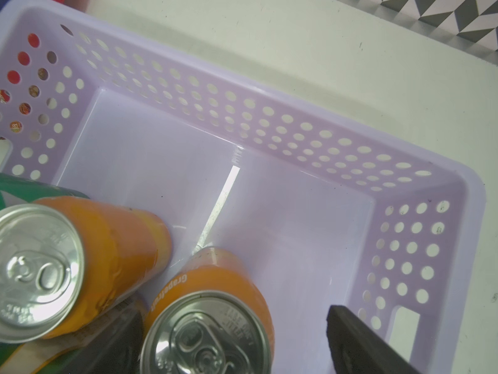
For the basket near <346, 214> versus the orange can near <209, 309>, the item nearer the tool tip is the orange can.
